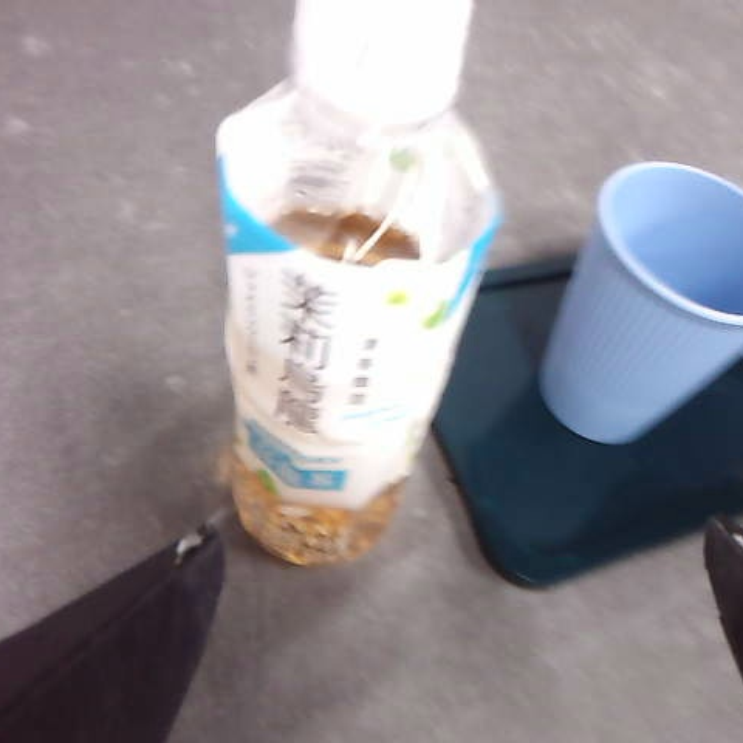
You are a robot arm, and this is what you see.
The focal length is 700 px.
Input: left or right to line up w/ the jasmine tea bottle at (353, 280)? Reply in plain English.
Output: Confirmed: left.
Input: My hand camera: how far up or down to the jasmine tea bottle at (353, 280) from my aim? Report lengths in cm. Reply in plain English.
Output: 3.9 centimetres up in the tool frame.
